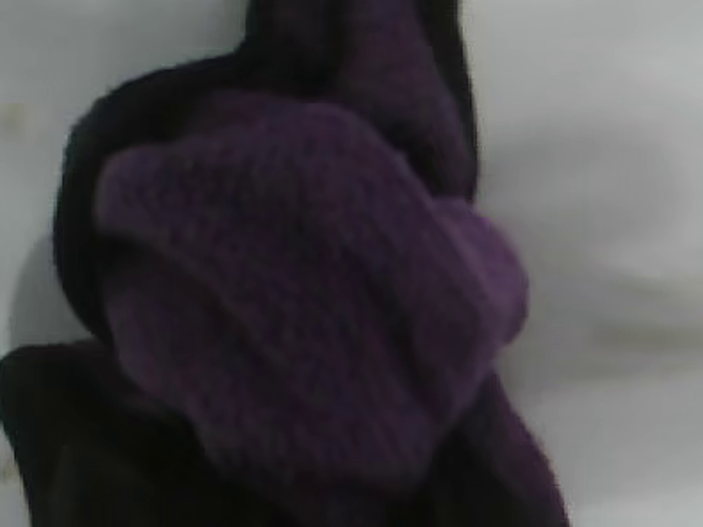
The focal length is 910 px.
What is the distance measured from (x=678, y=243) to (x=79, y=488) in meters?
0.09

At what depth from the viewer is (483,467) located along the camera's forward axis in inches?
3.81

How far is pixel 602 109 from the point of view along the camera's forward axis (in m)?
0.14

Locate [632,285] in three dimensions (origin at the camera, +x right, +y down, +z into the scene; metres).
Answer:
(0.041, 0.003, 0.136)

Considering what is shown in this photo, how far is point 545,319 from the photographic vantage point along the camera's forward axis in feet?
0.45

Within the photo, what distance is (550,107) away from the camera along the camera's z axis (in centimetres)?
13.7

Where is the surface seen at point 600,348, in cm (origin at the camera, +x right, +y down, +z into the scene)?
(3.7, 1.2, 13.8)

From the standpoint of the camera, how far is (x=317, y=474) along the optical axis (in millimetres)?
90

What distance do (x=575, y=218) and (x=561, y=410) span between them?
0.095ft

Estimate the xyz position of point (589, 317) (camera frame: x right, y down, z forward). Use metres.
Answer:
(0.035, 0.008, 0.137)

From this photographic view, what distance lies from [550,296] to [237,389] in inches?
2.45

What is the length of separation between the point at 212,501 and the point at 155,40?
0.270 ft

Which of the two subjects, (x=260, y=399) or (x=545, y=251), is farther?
(x=545, y=251)

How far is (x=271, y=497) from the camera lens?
0.298ft

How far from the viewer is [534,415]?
0.14 metres

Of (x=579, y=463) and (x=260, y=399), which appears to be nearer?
(x=260, y=399)

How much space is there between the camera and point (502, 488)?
3.68 inches

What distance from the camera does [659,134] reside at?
0.14m

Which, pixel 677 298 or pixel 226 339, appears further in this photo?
pixel 677 298

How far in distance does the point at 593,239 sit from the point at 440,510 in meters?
0.06

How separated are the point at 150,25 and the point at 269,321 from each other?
72mm
